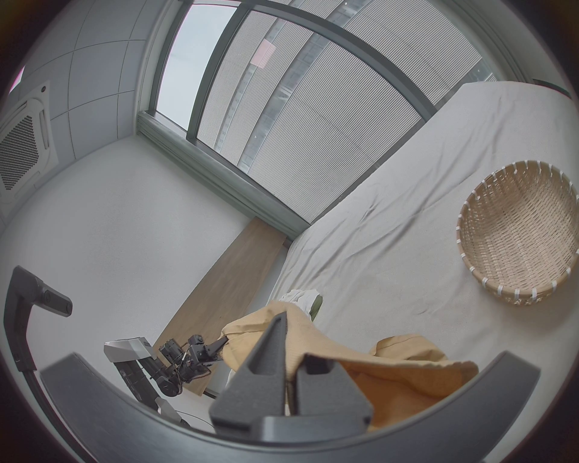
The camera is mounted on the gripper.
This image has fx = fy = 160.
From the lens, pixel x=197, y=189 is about 1.46 m away.
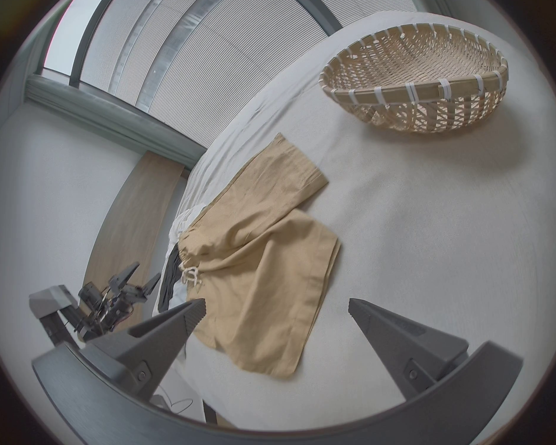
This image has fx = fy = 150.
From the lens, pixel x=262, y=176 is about 0.31 m away.
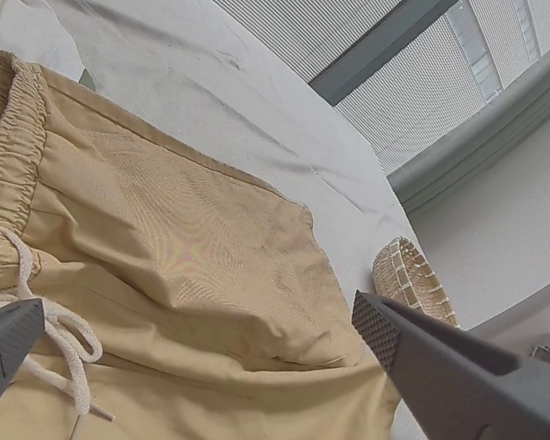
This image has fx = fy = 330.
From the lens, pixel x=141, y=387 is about 0.20 m away.
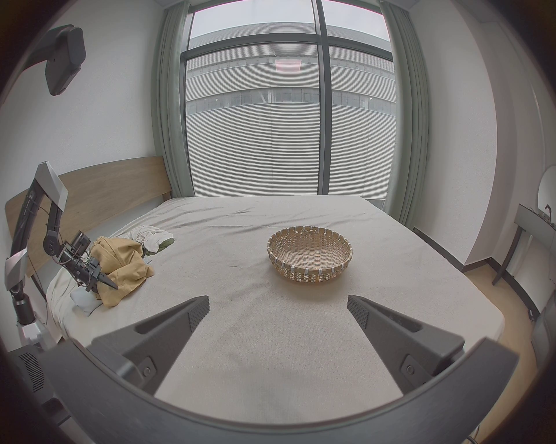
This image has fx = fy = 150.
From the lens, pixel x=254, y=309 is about 0.35 m away.
